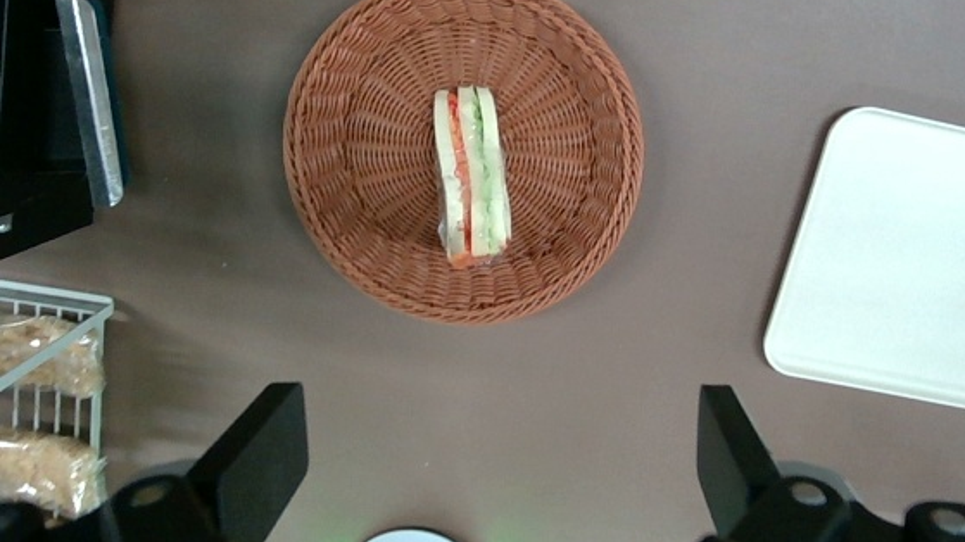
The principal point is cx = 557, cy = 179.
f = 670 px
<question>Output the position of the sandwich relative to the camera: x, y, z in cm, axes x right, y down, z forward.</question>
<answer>(-7.2, -4.5, 53.7)</answer>
